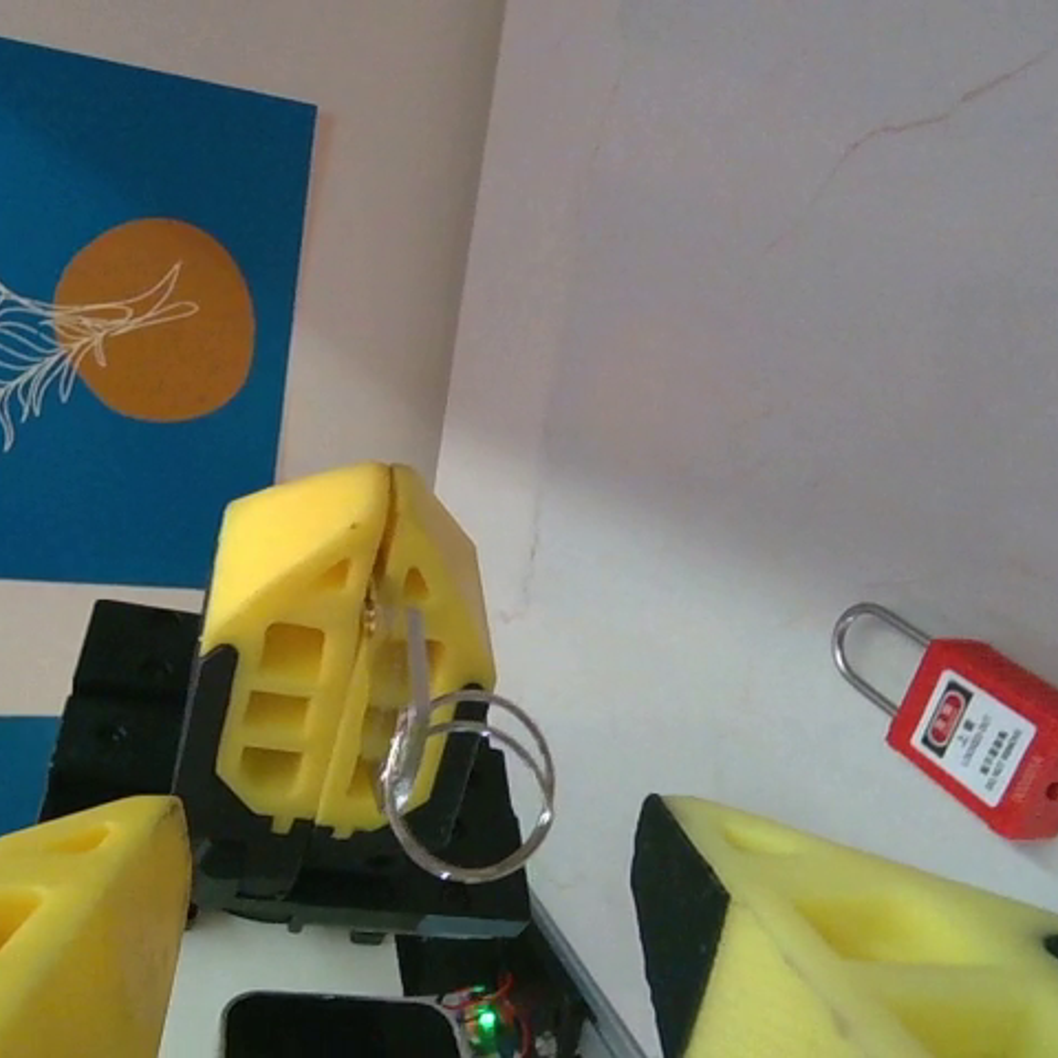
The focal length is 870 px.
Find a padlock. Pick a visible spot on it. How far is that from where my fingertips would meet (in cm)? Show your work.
Where the fingertips would meet: pixel (415, 838), depth ≈ 9.4 cm
Padlock: pixel (992, 732), depth ≈ 23.8 cm
Ahead = object depth - fingertip depth = 23.8 - 9.4 = 14.4 cm
Right of the fingertips ≈ 16.2 cm
Down from the fingertips ≈ 2.3 cm
Straight-line distance = √(ahead² + right² + down²) = √(14.4² + 16.2² + 2.3²) = 21.8 cm
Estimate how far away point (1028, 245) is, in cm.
25.8
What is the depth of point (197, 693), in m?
0.143
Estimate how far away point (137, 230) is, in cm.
67.5
